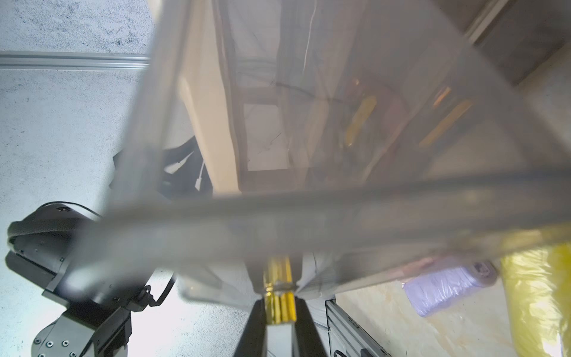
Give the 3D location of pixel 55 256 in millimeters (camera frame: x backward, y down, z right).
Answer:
(-205, 64, -232)

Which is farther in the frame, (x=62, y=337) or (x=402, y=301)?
(x=402, y=301)

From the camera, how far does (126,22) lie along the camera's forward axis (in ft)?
1.621

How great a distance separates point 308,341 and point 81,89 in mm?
866

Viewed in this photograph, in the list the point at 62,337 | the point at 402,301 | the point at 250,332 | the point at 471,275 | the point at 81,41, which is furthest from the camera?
the point at 81,41

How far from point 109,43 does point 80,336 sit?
672 mm

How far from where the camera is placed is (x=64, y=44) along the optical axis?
21.65 inches

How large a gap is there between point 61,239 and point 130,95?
558 millimetres

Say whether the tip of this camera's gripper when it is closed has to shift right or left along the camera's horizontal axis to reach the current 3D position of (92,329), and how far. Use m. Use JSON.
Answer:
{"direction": "left", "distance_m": 0.198}

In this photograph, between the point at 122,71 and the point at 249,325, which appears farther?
the point at 122,71

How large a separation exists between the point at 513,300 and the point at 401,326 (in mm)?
195

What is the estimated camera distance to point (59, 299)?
7.97 inches

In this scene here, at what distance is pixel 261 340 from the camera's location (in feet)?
0.221

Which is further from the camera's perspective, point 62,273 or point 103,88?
point 103,88

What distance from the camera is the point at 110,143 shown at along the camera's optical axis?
0.591 m

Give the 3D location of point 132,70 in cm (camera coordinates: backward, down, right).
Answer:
(-61.3, -34.0, -45.8)

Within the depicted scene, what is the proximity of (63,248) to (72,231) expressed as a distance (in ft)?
0.058

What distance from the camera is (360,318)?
422mm

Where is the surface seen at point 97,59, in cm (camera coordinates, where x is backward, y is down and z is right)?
(-58.2, -35.3, -53.5)

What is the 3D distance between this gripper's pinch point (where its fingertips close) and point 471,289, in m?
0.196

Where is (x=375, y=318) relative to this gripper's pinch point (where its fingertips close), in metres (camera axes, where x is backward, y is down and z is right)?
(-0.272, 0.171, 0.172)

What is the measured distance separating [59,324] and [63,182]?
559mm

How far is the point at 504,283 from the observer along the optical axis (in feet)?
0.509

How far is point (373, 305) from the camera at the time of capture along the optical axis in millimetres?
373

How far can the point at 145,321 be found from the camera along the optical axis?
21.36 inches

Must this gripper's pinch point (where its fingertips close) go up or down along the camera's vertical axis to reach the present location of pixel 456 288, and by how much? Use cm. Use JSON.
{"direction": "down", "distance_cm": 3.7}

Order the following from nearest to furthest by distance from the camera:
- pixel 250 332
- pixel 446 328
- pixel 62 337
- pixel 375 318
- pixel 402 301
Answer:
pixel 250 332 → pixel 62 337 → pixel 446 328 → pixel 402 301 → pixel 375 318
